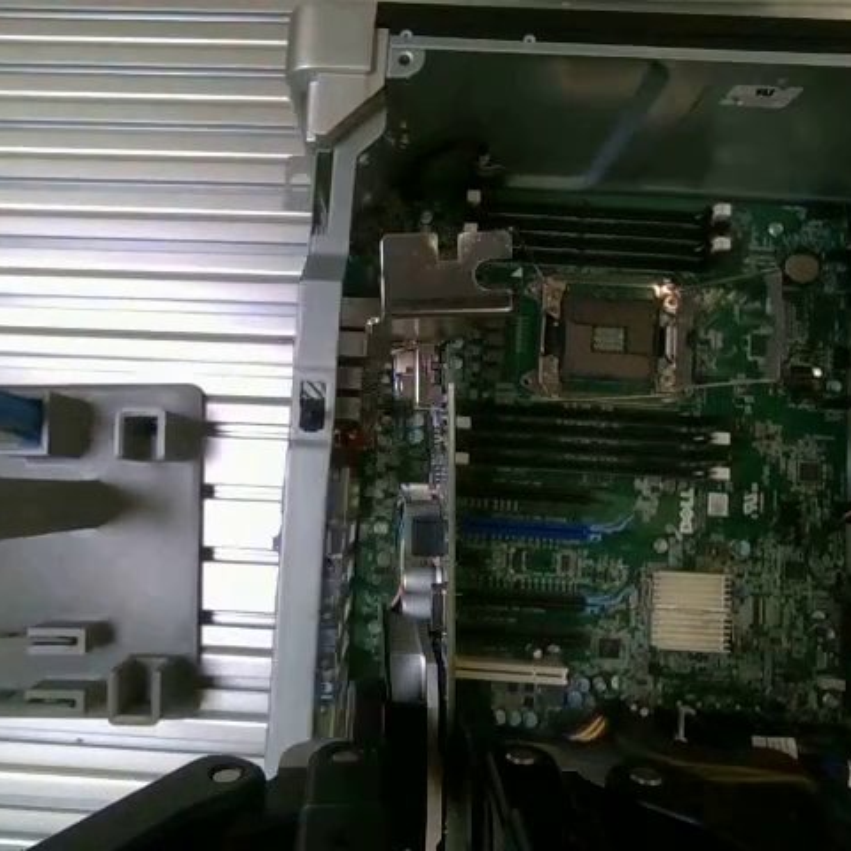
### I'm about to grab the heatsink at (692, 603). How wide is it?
about 4.5 cm

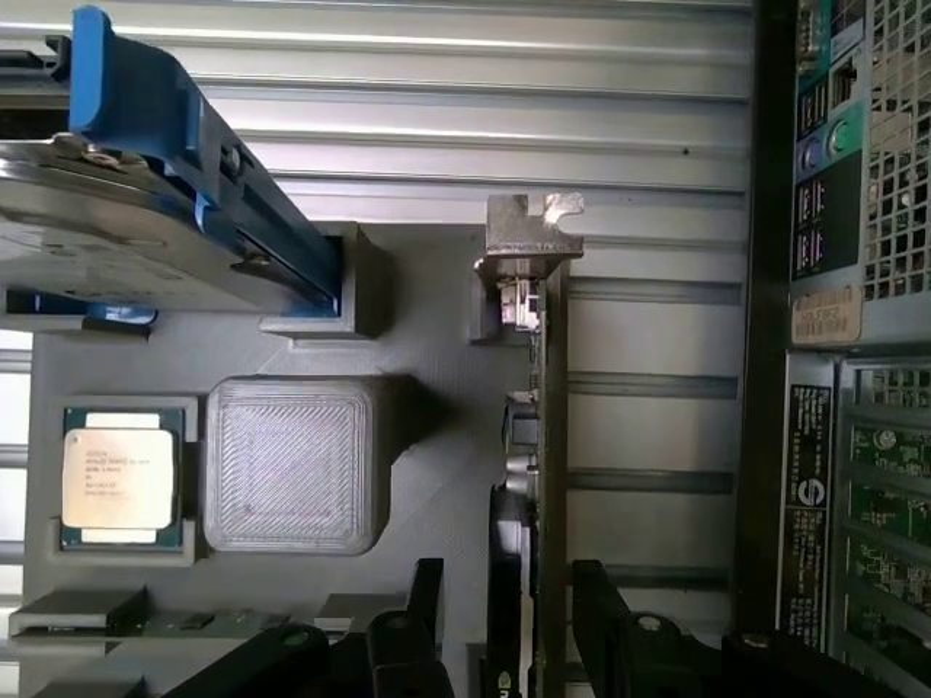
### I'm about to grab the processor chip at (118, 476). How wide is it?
about 4.2 cm

